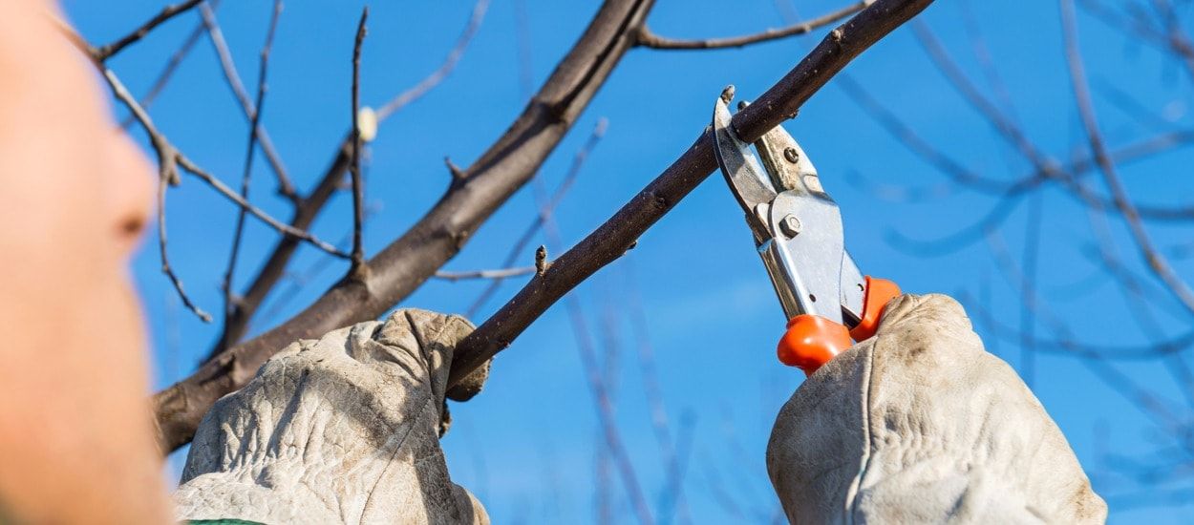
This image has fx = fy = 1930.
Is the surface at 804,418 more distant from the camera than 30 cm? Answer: Yes.
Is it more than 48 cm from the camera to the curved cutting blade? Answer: Yes.
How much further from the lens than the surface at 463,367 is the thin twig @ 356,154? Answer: 13.5 cm.
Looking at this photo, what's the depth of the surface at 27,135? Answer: 35.9 cm.
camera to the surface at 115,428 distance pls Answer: 36.2 cm.
